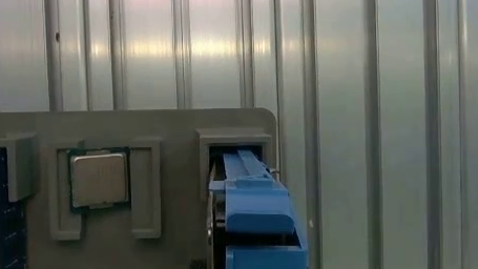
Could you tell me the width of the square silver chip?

roughly 32 millimetres

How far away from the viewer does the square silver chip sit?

roughly 245 millimetres

